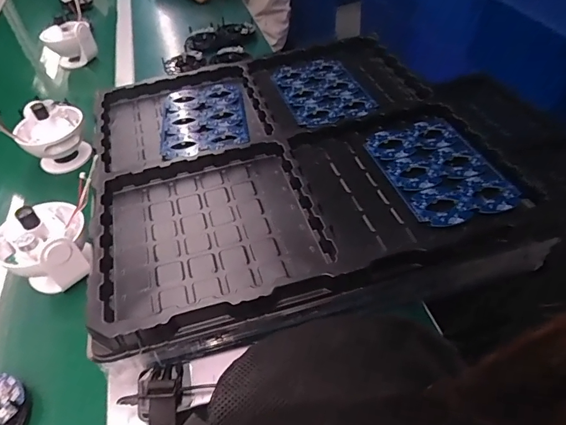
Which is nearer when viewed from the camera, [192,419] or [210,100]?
[192,419]

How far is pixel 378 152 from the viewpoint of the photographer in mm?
617

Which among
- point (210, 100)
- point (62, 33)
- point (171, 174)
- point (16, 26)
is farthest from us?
point (16, 26)

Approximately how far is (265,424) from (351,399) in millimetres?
93

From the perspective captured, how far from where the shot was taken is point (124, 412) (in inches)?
17.65

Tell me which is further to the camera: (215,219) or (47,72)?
(47,72)

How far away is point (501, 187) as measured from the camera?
55.0 cm

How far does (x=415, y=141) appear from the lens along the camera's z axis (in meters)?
0.630

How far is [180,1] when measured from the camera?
1.414m

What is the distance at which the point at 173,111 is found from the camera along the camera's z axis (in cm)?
72.8

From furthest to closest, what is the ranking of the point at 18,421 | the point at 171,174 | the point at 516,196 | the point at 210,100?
the point at 210,100 > the point at 171,174 > the point at 516,196 > the point at 18,421

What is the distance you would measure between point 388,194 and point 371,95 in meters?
0.244

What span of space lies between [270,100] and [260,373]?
0.465m

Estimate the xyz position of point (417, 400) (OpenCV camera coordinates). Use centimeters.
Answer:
(14.0, 19.6, 42.6)

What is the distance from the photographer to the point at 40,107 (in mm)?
721

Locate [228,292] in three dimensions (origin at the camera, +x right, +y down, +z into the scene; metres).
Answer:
(-0.062, 0.091, 0.462)

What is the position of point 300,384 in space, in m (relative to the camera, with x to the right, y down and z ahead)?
(0.018, 0.173, 0.411)

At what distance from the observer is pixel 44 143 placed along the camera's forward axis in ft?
2.332

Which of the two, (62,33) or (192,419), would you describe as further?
(62,33)

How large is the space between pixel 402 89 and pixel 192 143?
1.234 feet

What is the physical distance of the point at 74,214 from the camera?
0.583 m

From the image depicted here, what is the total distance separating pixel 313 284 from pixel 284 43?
1.359 m

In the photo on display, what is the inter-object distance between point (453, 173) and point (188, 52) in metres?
0.719
